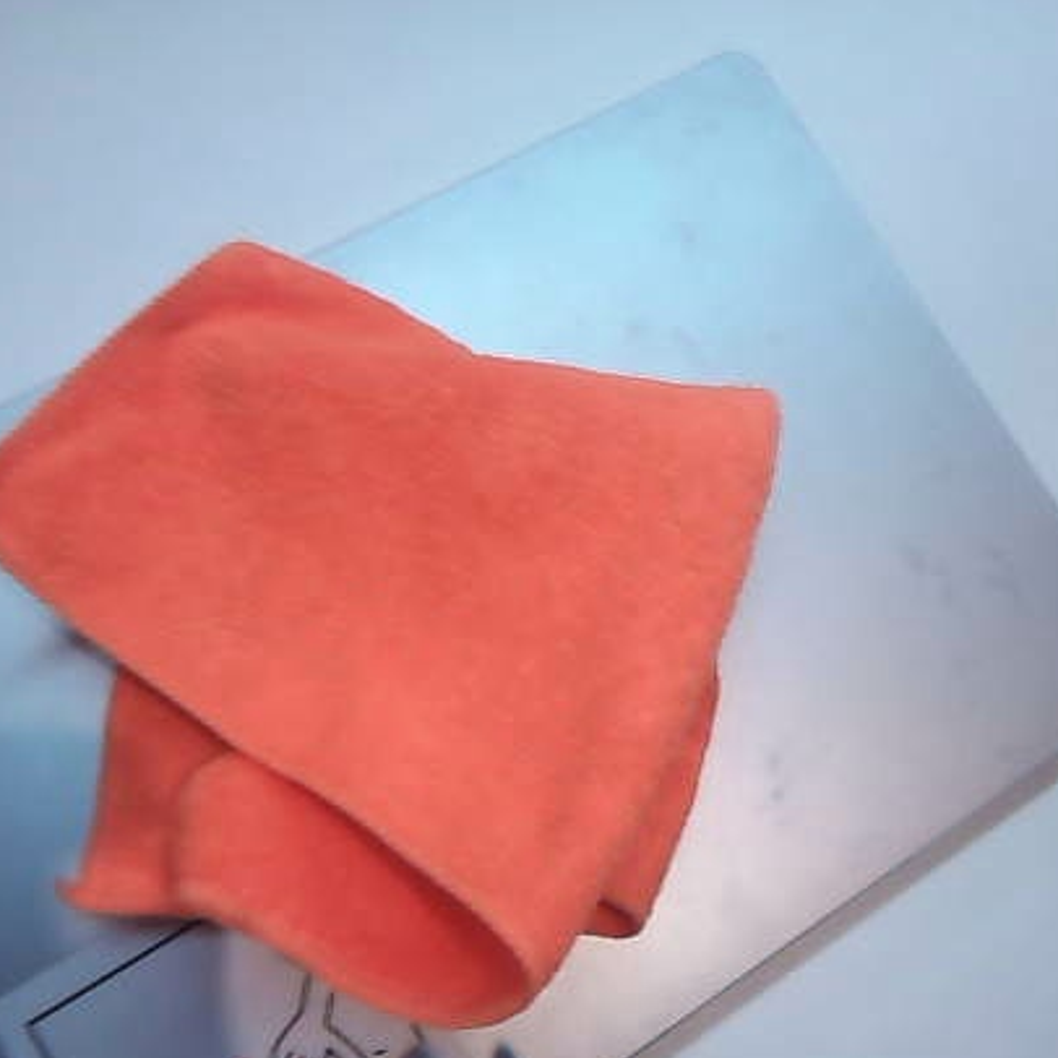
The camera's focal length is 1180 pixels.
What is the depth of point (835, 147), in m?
0.388
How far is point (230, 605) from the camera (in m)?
0.278
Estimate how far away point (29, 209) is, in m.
0.346
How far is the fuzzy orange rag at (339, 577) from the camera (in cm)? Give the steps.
Physical span ≈ 15.2 cm
Edge pixels: (240, 927), (413, 321)
Apparent span = √((413 - 240)² + (927 - 321)²) = 630 px
Distance from the camera = focal length × physical span / apparent span = 1180 × 15.2 / 630 = 28.5 cm
